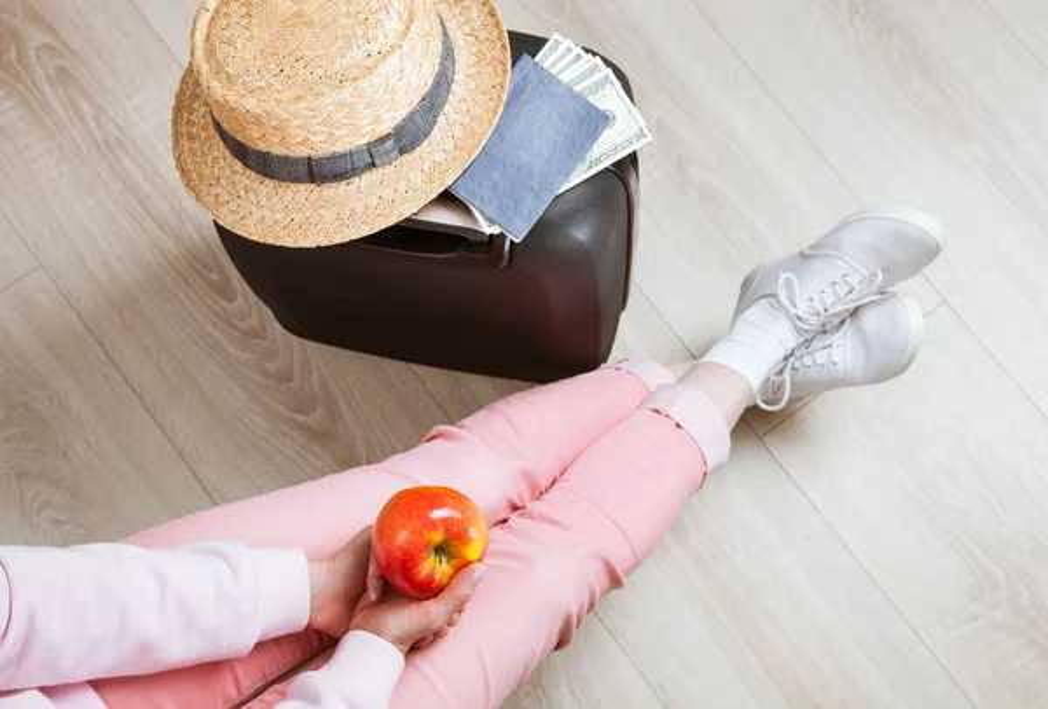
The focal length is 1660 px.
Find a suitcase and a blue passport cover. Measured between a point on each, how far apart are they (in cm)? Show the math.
Suitcase: pixel (467, 283), depth ≈ 144.6 cm
Blue passport cover: pixel (530, 149), depth ≈ 138.2 cm
Offset across the image ≈ 12.2 cm
Depth offset = 144.6 − 138.2 = 6.4 cm
Distance = √(offset across the image² + depth offset²) = √(12.2² + 6.4²) = 13.8 cm
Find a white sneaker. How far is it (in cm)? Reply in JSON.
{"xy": [846, 268], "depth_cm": 160.0}
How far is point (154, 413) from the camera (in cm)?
169.6
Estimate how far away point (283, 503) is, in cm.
136.9
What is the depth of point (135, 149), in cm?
176.8
